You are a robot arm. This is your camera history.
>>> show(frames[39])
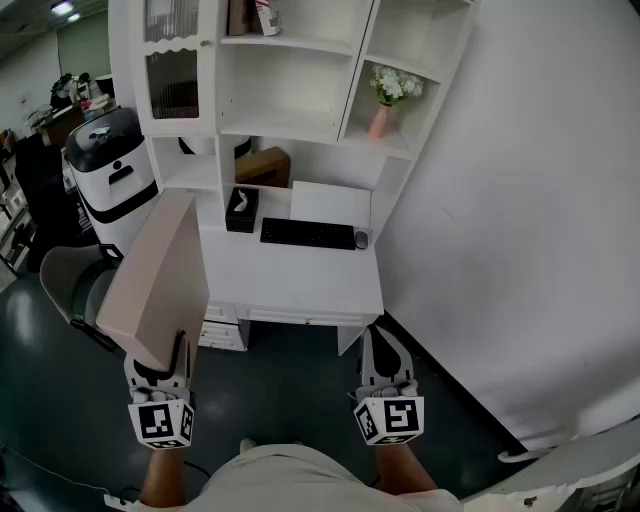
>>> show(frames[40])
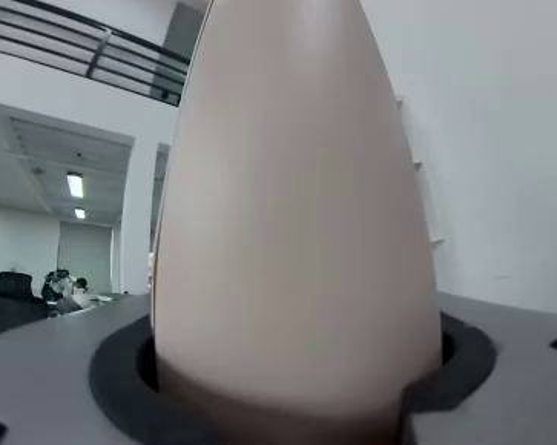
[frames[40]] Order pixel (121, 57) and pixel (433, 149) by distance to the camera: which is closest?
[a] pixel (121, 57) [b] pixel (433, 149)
b
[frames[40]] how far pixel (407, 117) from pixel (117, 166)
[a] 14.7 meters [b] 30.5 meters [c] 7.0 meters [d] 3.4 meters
d
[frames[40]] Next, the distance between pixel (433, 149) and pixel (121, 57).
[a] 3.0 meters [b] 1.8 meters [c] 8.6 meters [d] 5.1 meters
a
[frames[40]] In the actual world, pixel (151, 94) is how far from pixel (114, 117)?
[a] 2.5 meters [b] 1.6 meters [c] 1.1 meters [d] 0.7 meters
d
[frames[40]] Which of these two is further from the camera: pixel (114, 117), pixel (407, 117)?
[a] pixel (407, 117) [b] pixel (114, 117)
b
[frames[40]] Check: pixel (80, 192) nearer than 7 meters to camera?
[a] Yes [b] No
a
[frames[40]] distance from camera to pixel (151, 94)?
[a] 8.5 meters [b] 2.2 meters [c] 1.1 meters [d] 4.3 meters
b
